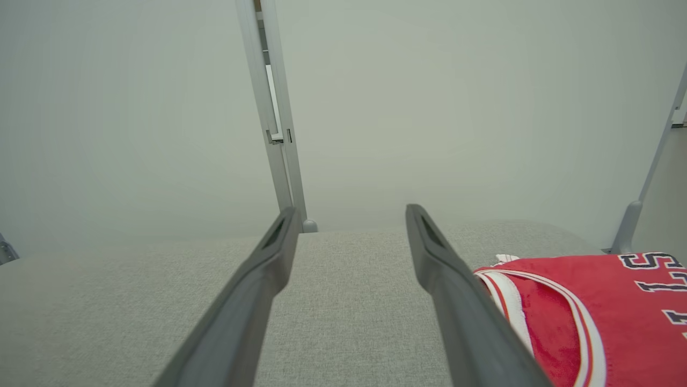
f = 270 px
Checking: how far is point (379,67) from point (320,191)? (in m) 0.342 metres.
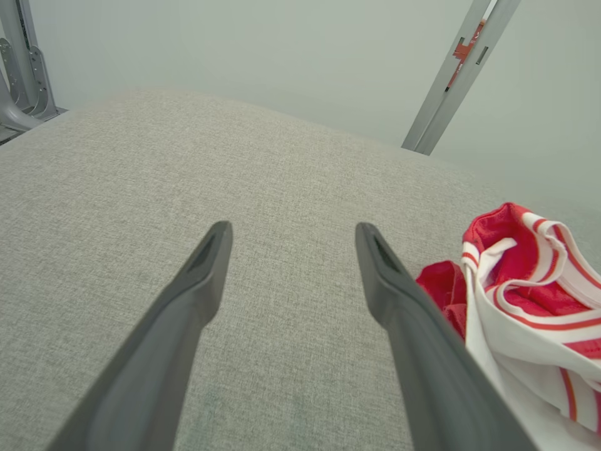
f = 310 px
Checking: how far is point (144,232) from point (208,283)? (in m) 0.166 metres.
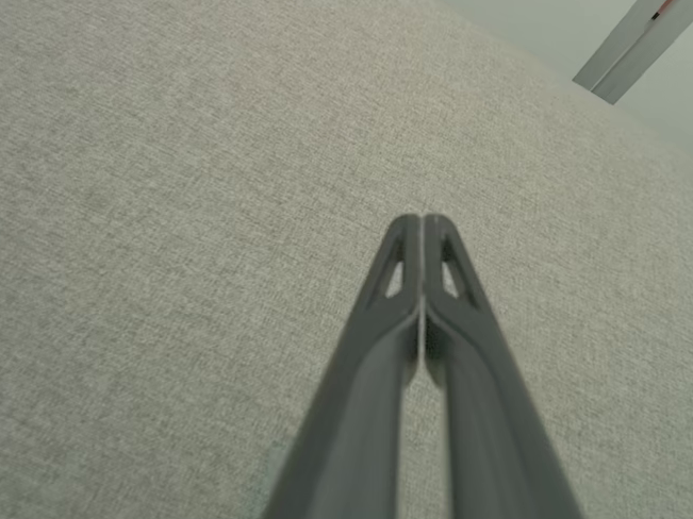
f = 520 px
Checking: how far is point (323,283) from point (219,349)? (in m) 0.043 metres.
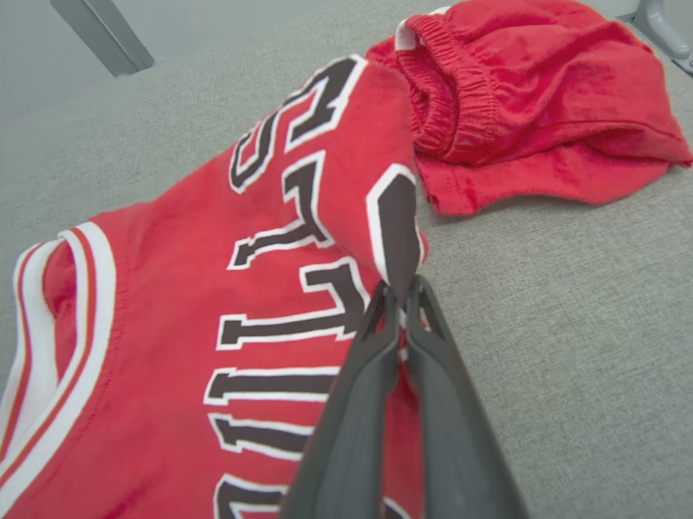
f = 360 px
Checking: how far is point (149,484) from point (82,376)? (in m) 0.056 metres.
